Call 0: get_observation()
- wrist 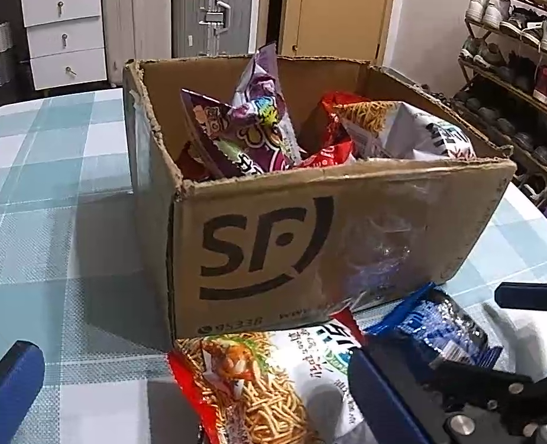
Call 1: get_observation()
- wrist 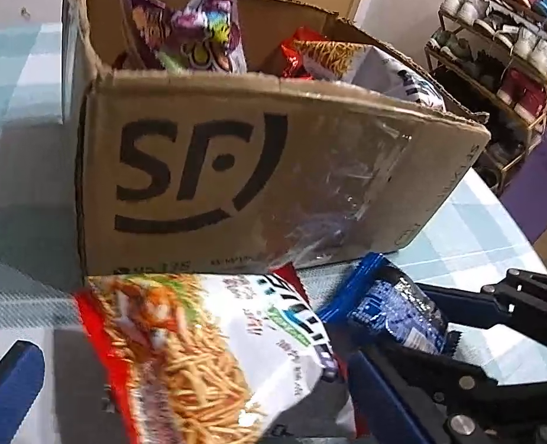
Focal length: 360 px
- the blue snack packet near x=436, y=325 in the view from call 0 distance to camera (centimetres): 27
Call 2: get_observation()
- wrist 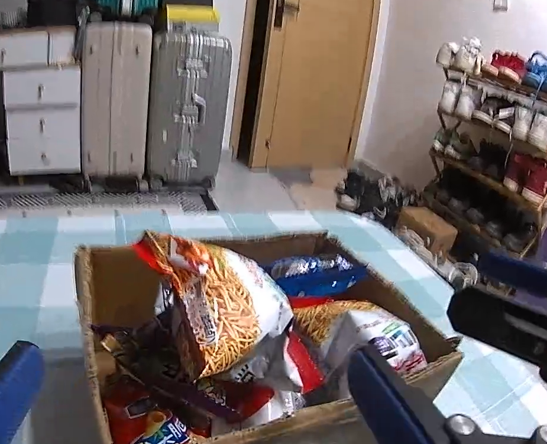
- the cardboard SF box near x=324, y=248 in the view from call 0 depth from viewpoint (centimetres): 22
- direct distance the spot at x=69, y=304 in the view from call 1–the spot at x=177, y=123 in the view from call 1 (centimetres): 15
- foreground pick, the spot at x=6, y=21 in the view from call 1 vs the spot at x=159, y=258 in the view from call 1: spot at x=159, y=258 in the view from call 1
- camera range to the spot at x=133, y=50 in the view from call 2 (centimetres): 203
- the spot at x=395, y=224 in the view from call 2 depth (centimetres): 256
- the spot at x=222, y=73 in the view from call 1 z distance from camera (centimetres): 12
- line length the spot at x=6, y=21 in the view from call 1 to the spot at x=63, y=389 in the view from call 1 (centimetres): 263
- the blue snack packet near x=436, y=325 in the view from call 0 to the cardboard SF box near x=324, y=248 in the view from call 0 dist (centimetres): 13
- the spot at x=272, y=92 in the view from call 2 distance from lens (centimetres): 307
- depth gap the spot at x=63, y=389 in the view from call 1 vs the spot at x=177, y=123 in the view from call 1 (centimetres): 3
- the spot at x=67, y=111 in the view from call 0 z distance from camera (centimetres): 56
